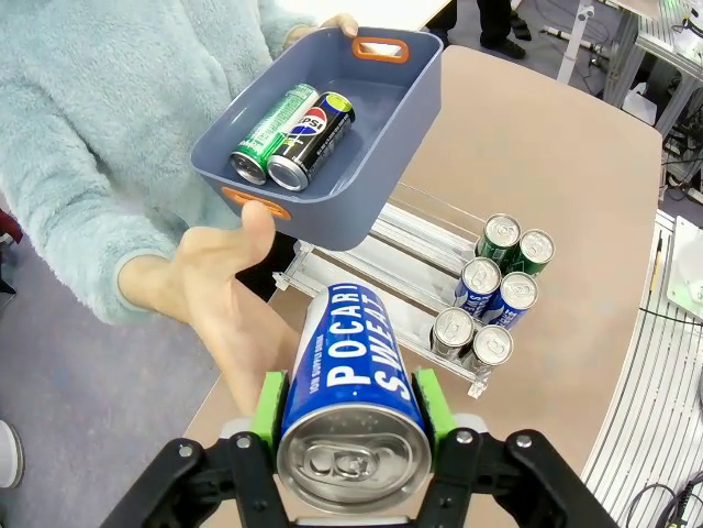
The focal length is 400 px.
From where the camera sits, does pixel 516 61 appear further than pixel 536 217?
Yes

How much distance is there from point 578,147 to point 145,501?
0.897 metres

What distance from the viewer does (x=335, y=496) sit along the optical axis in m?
0.111

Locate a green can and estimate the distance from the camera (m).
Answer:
[276,134], 0.437 m

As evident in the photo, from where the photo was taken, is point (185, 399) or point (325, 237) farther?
point (185, 399)

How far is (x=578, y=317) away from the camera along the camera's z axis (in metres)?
0.592

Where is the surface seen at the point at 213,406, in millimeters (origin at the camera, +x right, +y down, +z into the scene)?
(-234, 233, 602)

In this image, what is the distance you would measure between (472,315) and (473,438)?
0.480m

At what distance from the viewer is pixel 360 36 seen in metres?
0.476

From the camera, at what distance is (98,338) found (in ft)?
5.362

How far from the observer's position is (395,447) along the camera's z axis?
0.356ft

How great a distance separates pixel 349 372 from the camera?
12.2cm

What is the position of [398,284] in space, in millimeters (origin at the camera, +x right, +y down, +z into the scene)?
(73, 29, 647)

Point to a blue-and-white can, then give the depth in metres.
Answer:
(352, 375), 0.120 metres

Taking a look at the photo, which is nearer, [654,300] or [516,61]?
[654,300]

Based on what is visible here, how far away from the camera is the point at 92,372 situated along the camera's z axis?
1.564 meters

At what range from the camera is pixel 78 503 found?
4.249ft

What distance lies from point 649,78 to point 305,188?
2.213 metres

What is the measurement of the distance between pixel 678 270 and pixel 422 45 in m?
0.788

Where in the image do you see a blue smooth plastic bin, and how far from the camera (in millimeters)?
(331, 220), 366 millimeters
